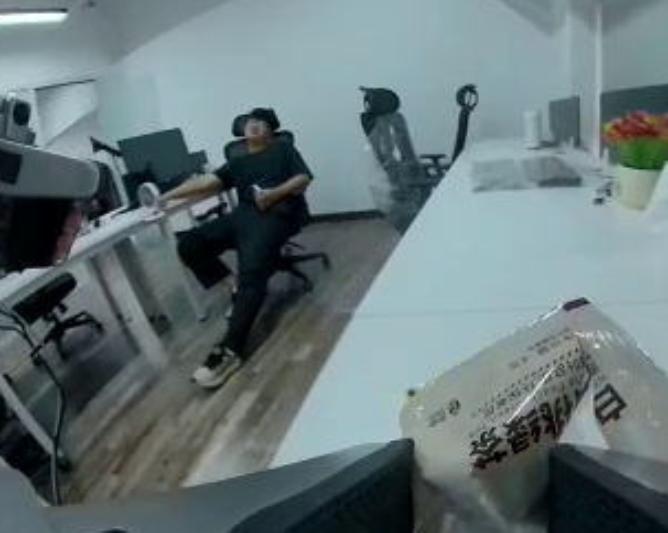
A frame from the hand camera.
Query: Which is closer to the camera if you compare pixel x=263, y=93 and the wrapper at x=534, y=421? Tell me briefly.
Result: That would be the wrapper at x=534, y=421.
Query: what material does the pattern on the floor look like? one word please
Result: wood
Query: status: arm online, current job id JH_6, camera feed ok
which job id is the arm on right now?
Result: JH_6
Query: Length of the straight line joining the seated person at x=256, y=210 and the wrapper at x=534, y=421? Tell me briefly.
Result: Around 2.13 m, point to point.
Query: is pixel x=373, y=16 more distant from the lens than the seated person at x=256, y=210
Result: Yes
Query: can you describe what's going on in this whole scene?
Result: it's an office with white desks, black rolling chairs and a plain white wall. someone in dark clothes is leaning back in a chair with one arm resting on a desk. up close, a gripper is at a crinkly plastic packet with dark printed characters on it.
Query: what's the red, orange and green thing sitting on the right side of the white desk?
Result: a pot of flowers
